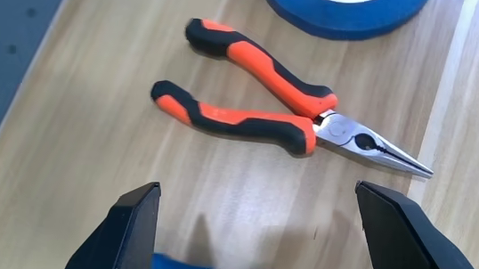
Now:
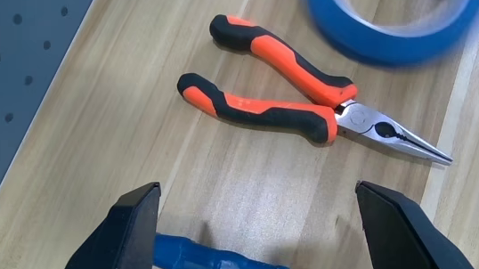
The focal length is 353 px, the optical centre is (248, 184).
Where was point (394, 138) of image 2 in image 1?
[374, 150]
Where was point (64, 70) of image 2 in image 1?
[33, 75]
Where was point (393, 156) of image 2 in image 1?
[374, 168]
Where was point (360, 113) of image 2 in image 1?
[339, 124]
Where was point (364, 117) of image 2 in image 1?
[344, 128]
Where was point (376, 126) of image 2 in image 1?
[355, 137]
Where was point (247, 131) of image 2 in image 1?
[224, 141]
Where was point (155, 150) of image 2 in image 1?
[128, 160]
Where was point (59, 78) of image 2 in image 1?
[27, 83]
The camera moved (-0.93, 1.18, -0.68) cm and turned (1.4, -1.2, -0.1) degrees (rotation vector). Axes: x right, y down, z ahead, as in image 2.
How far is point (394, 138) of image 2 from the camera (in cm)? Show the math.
In image 1: (374, 150)
Lens distortion: small
Corrected for the turn = (374, 150) rotated by (-1.4, 1.2, 0.1) degrees = (382, 159)
Shift in y = 159 - 138 = 21 px
Pixels from centre = 159 - 184 = -25 px
Depth = (focal length × move down - pixels from centre × move ahead) / shift = (353 × 1.18 - (-25) × (-0.68)) / 21 = (416.54 - 17) / 21 = 399.54 / 21 = 19.0 cm
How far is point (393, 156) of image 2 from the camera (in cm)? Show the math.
In image 1: (374, 168)
Lens distortion: small
Corrected for the turn = (374, 168) rotated by (-1.4, 1.2, 0.1) degrees = (382, 177)
Shift in y = 177 - 156 = 21 px
Pixels from centre = 177 - 184 = -7 px
Depth = (focal length × move down - pixels from centre × move ahead) / shift = (353 × 1.18 - (-7) × (-0.68)) / 21 = (416.54 - 4.76) / 21 = 411.78 / 21 = 19.6 cm
